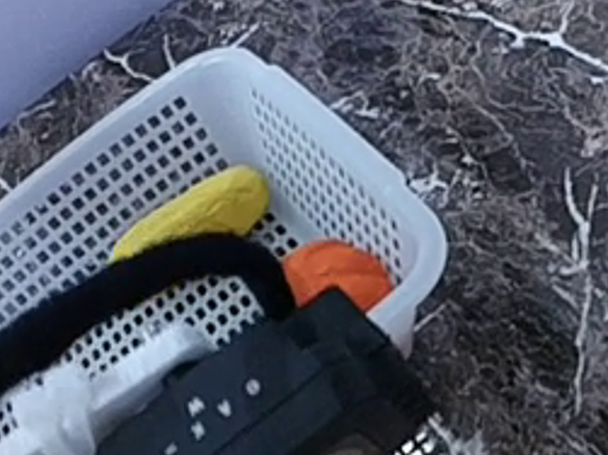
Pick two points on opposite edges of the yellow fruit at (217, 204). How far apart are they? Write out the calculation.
Actual size ≈ 8.9 cm
Endpoints: (139, 221), (269, 194)
Size in the image = √((269 − 139)² + (221 − 194)²) = 133 px
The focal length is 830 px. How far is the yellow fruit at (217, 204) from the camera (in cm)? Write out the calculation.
Distance = focal length × actual size ÷ size in the image = 830 × 8.9 ÷ 133 = 55.5 cm
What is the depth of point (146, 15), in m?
0.80
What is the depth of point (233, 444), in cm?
11.4
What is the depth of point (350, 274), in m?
0.43
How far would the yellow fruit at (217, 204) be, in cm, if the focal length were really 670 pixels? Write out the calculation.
Distance = focal length × actual size ÷ size in the image = 670 × 8.9 ÷ 133 = 44.8 cm
